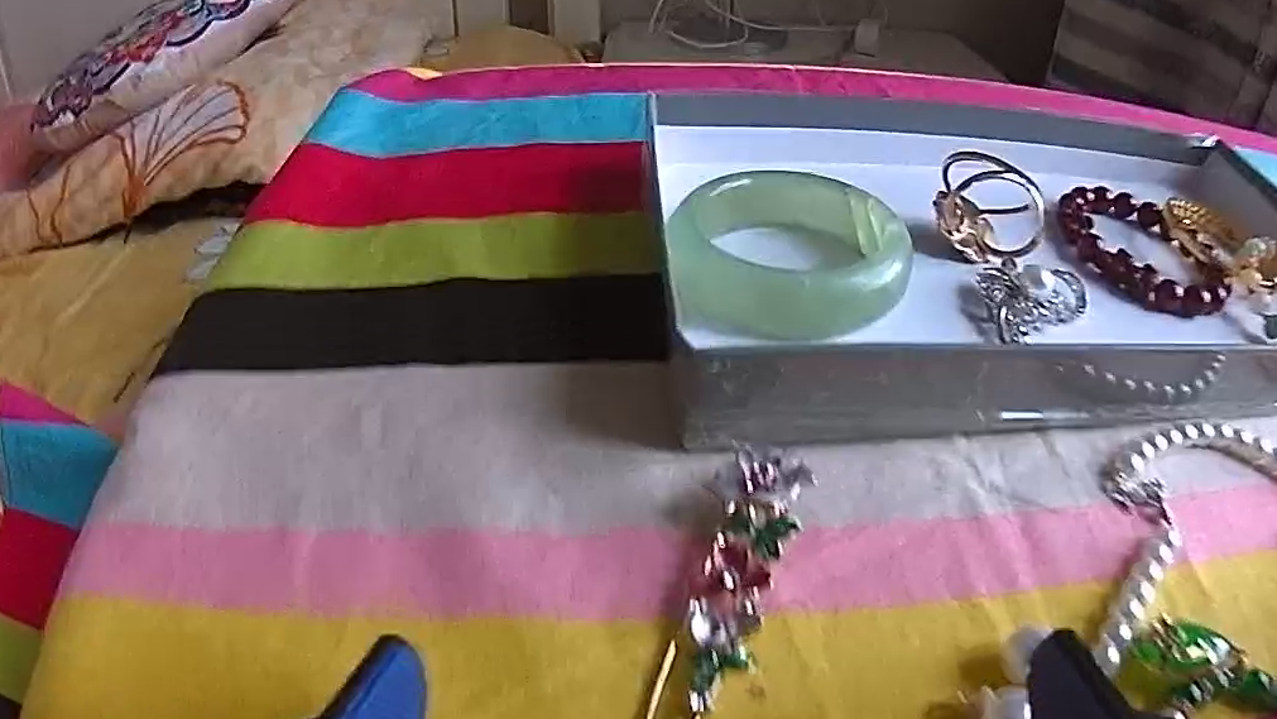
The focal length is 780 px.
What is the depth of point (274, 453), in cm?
18.9
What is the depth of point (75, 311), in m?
0.509
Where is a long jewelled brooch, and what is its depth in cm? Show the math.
Location: (744, 586)
Edge pixels: (688, 595), (762, 624)
Apparent span = sqrt((762 - 688)**2 + (624 - 595)**2) = 79 px
Physical span ~ 1.7 cm
Distance from the camera = focal length * physical span / apparent span = 780 * 1.7 / 79 = 16.8 cm
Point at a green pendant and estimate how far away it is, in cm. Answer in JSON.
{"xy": [1186, 650], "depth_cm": 14.5}
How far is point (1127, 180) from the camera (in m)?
0.336
